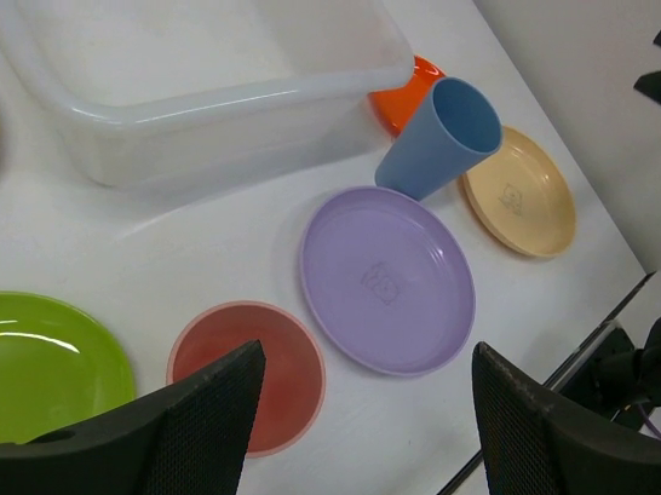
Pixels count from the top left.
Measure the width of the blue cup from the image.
roughly 0.076 m
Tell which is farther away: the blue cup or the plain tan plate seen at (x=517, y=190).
the plain tan plate
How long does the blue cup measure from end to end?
roughly 0.124 m
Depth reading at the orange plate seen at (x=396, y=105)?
roughly 0.580 m
